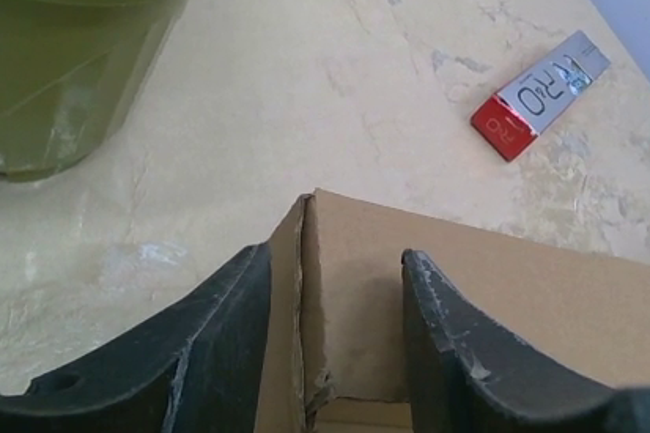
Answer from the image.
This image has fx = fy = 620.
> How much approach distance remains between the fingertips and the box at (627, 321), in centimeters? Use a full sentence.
Only counting the approach direction, the box at (627, 321) is forward of the fingertip plane by 0.8 cm.
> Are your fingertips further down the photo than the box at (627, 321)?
No.
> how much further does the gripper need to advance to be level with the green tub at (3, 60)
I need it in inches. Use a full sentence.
The forward offset of the green tub at (3, 60) from the gripper's fingertips along the gripper's pointing direction is 3.4 in.
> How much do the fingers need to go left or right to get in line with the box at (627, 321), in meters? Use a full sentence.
The sideways correction needed to align the end effector with the box at (627, 321) is 0.089 m right.
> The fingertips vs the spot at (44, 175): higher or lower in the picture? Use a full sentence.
The fingertips are lower in the picture.
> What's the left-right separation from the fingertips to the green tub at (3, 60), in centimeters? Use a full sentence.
The off-center distance of the green tub at (3, 60) from the gripper centerline is 11.8 cm left.
